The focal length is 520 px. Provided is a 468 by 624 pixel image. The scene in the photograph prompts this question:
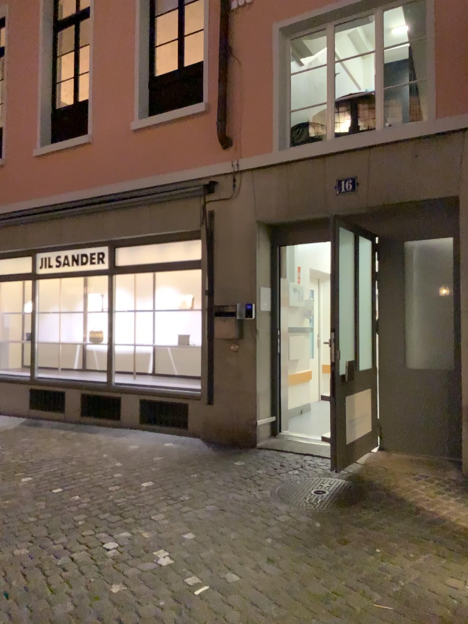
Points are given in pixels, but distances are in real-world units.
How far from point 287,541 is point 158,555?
0.78 m

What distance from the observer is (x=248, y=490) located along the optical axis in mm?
4086

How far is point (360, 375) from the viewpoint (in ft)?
15.0

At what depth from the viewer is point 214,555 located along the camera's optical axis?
9.83ft

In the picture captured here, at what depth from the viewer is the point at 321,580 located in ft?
8.84

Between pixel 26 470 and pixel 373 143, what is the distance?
440 cm

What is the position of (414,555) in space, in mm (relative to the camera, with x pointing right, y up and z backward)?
(1019, -1408, -2926)

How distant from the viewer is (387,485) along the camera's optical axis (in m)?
4.16

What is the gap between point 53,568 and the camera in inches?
114

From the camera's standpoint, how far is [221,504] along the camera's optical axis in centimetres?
378

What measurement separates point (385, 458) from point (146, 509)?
240 centimetres

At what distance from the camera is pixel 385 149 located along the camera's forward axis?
4.87 metres

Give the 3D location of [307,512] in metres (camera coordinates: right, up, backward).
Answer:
(0.51, -1.44, -3.62)

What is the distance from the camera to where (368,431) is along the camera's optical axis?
484 cm

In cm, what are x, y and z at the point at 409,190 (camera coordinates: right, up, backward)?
(159, 104, -470)
